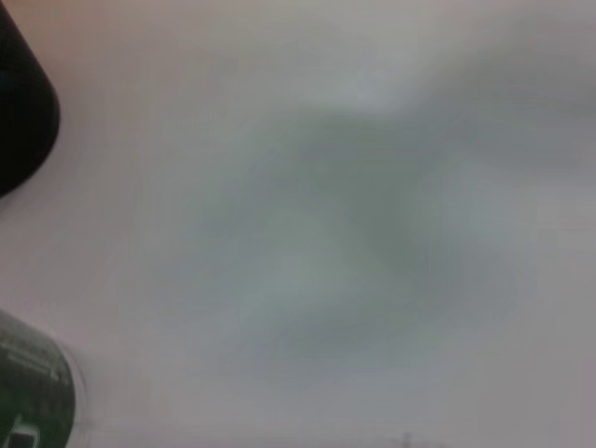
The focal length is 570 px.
- Determine the distance from the point at x=58, y=53 to the point at x=550, y=23. [cm] Reply in plain English.
- Taking depth into account, the point at x=58, y=53 and the point at x=550, y=23 are 23.2 centimetres apart.
- what is distance of the point at x=159, y=340 to the camera
[cm] Reply in plain English.
- The point at x=159, y=340 sits 21.3 centimetres from the camera.
- Of the point at x=58, y=53 and the point at x=180, y=425, which lies nearer to the camera? Reply in plain English.
- Looking at the point at x=58, y=53 and the point at x=180, y=425, the camera sits closer to the point at x=180, y=425.
- Along the viewing direction, how far away is the point at x=378, y=203 in cm? Reply in plain English.
- The distance between the lens and the point at x=378, y=203 is 23.7 centimetres.
- How far apart, point to point, are the point at x=180, y=425 and the point at x=159, y=340 in cm? Reply in plain English.
- The estimated distance from the point at x=159, y=340 to the point at x=180, y=425 is 3.1 centimetres.
